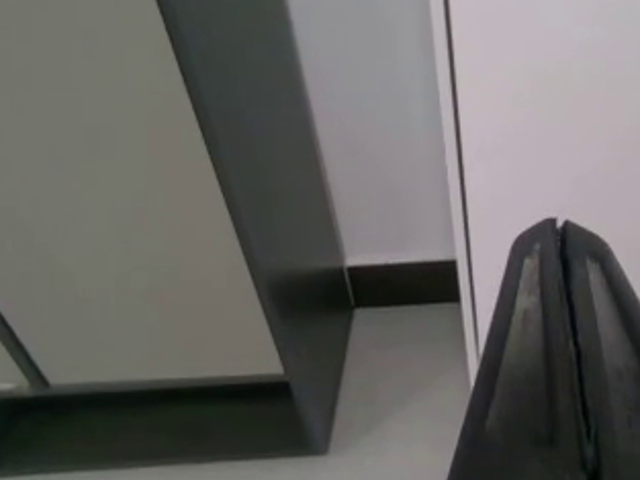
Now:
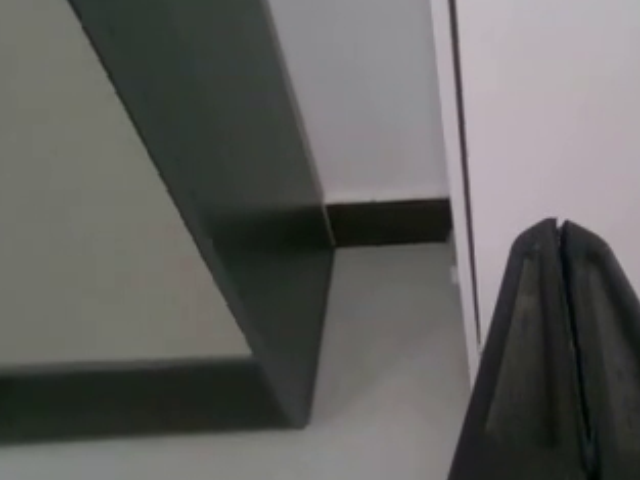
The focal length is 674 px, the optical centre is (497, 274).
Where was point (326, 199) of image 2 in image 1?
[347, 262]
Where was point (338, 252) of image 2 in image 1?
[356, 311]
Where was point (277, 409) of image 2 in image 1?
[302, 433]
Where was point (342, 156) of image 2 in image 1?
[363, 223]
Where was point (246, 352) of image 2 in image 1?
[279, 371]
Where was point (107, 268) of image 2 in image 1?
[173, 287]
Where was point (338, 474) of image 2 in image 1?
out of view
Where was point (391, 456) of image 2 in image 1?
[401, 478]
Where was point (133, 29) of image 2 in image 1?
[217, 91]
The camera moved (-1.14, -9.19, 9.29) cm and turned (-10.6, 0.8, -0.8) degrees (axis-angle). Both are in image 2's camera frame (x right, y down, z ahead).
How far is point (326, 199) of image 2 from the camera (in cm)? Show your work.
Same point in image 1: (347, 262)
Lens distortion: small
Corrected for the turn = (347, 262) rotated by (10.6, -0.8, 0.8) degrees = (335, 133)
Parallax in y = 133 − 199 = -66 px
Pixels from centre = 133 − 274 = -141 px
Depth = (focal length × move down − pixels from centre × move ahead) ÷ parallax = (674 × (-9.19) − (-141) × 9.29) ÷ (-66) = (-6194.06 − (-1309.89)) ÷ (-66) = -4884.17 ÷ (-66) = 74.0 cm
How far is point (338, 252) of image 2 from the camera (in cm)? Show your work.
Same point in image 1: (356, 311)
Lens distortion: small
Corrected for the turn = (356, 311) rotated by (10.6, -0.8, 0.8) degrees = (345, 184)
Parallax in y = 184 − 252 = -68 px
Pixels from centre = 184 − 274 = -90 px
Depth = (focal length × move down − pixels from centre × move ahead) ÷ parallax = (674 × (-9.19) − (-90) × 9.29) ÷ (-68) = (-6194.06 − (-836.1)) ÷ (-68) = -5357.96 ÷ (-68) = 78.8 cm
